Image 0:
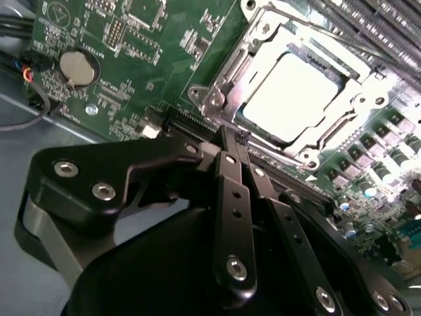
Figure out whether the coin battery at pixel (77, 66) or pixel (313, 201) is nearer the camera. the coin battery at pixel (77, 66)
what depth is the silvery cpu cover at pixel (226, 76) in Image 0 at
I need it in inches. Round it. 6 inches
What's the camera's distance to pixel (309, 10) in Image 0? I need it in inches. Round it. 5 inches
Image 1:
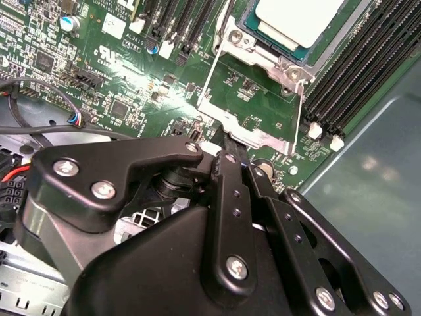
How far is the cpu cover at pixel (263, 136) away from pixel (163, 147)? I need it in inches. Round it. 5 inches
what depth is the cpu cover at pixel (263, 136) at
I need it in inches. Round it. 8 inches
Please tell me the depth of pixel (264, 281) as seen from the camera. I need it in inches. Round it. 3 inches
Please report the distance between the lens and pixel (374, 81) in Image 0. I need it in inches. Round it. 6 inches
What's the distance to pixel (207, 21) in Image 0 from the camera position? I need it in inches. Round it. 5 inches
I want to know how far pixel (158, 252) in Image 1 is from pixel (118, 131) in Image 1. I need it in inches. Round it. 6 inches
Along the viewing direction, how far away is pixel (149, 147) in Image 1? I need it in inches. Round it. 4 inches
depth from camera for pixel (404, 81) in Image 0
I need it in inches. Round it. 6 inches
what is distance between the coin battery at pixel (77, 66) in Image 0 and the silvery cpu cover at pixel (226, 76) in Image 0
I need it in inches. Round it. 3 inches
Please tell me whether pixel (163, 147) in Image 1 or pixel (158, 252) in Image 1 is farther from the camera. pixel (163, 147) in Image 1
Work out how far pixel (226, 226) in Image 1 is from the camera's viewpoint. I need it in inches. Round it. 3 inches
